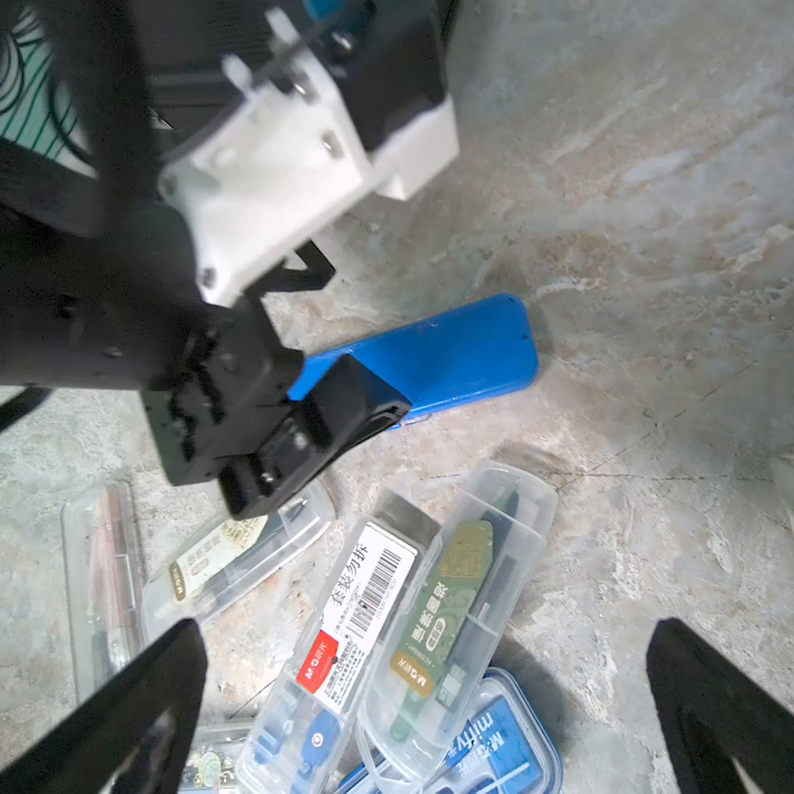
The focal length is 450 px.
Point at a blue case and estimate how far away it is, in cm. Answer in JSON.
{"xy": [454, 359], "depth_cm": 24.6}
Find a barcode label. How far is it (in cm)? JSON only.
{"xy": [378, 564], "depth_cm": 22.5}
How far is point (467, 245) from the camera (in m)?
0.272
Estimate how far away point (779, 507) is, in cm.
19.4
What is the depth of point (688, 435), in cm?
21.2
